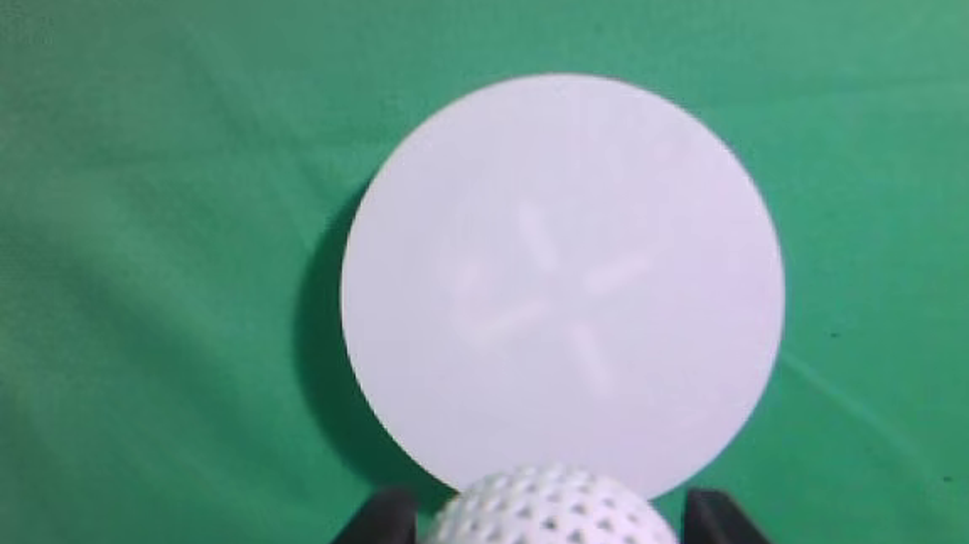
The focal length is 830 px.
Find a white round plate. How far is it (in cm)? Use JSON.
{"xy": [563, 275], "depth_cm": 22.3}
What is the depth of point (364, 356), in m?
0.225
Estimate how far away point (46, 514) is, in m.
0.250
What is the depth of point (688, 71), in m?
0.227
